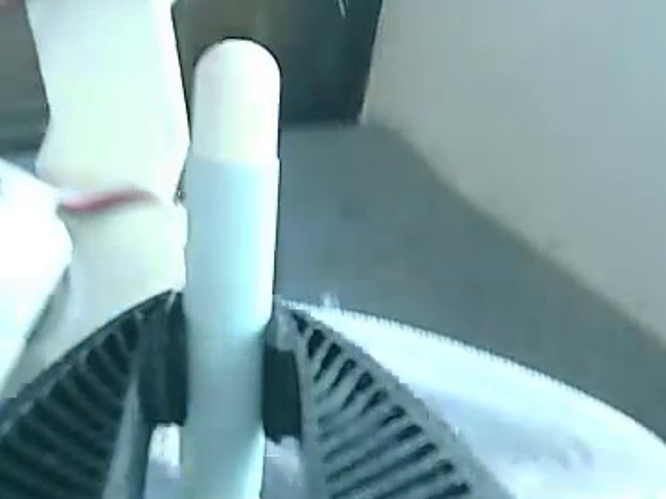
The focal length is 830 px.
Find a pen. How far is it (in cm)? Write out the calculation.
Pixel: (230, 220)
Endpoints: (185, 320), (268, 322)
Span in the image = sqrt((268 - 185)^2 + (322 - 320)^2) = 83 px
True span ≈ 1.2 cm
Distance = focal length * true span / span in the image = 830 * 1.2 / 83 = 12.0 cm
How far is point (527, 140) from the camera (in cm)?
64.5
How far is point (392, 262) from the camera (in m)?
0.599
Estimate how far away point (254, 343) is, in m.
0.119
